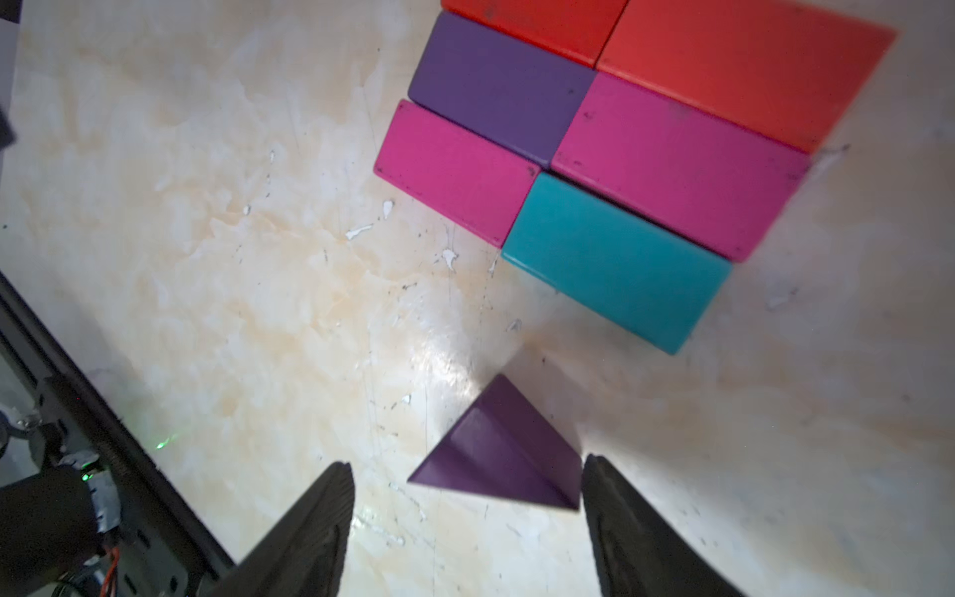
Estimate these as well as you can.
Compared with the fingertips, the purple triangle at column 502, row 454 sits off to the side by 1 cm right.
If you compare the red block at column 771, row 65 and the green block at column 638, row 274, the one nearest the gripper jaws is the green block.
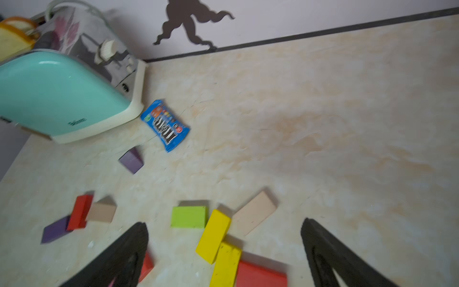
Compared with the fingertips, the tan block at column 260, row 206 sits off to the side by 5 cm right.
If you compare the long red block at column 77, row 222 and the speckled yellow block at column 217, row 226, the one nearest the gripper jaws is the speckled yellow block.
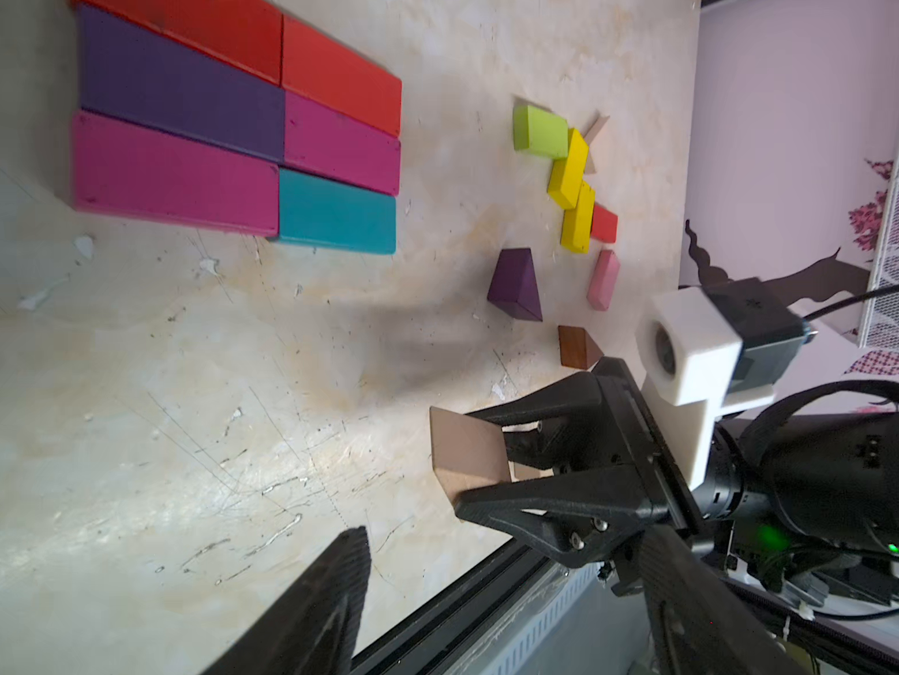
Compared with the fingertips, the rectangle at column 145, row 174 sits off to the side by 12 cm left.
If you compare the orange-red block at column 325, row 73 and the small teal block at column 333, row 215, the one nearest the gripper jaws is the small teal block.
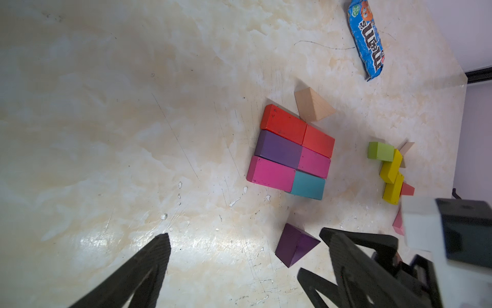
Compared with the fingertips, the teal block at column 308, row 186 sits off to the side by 8 cm right.
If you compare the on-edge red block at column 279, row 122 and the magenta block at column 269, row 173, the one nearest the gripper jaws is the magenta block.
